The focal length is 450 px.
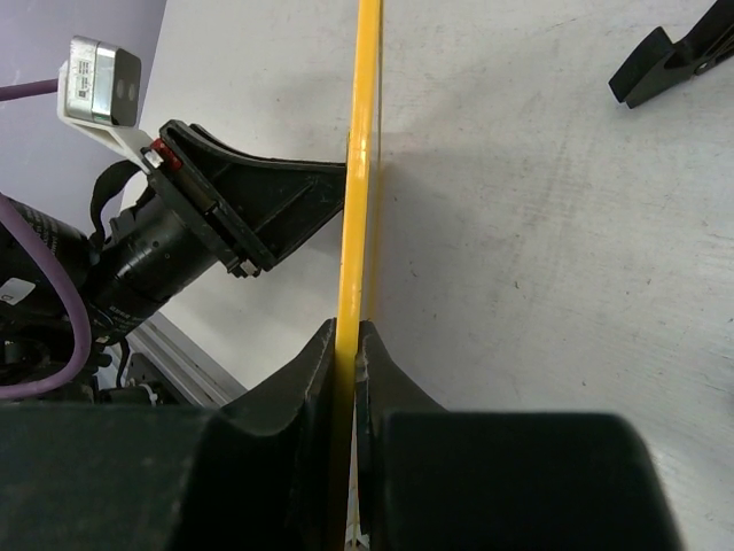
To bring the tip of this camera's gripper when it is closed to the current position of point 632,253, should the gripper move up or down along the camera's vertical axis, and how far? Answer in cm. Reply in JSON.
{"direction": "up", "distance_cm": 3.1}

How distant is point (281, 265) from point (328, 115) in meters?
0.135

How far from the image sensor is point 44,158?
2.060 ft

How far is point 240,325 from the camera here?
43.3cm

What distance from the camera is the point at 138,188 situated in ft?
2.094

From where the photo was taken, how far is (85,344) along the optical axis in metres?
0.253

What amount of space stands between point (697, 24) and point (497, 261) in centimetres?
13.8

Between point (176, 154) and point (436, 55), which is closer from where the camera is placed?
point (176, 154)

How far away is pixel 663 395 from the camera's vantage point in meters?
0.203

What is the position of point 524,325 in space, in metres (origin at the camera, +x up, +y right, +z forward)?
(-0.024, 0.087, 0.249)

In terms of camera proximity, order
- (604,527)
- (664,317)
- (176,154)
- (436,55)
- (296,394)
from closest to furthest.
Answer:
(604,527)
(296,394)
(664,317)
(176,154)
(436,55)

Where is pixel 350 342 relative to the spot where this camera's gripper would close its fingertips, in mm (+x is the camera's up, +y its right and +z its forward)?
(1, 2, -37)

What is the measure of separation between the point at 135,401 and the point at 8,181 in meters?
0.387

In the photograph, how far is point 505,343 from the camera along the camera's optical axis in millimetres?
256

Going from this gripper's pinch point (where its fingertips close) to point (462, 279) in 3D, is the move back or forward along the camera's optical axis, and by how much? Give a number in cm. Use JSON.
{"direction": "forward", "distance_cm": 12.9}

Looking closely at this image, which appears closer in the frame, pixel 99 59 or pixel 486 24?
pixel 99 59

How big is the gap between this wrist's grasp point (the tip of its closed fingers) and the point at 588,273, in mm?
146

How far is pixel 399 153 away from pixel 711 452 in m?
0.245

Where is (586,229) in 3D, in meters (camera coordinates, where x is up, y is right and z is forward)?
(0.028, 0.114, 0.232)

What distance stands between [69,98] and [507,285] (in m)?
0.259

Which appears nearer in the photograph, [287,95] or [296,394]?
[296,394]

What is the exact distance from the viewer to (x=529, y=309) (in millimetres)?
248

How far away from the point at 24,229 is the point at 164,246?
0.070 meters

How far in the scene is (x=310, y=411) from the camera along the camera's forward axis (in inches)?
3.24

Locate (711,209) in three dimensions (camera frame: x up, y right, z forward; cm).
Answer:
(3.2, 15.3, 19.8)

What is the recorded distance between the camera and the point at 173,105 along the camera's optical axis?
0.586m

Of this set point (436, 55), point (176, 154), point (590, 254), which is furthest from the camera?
point (436, 55)
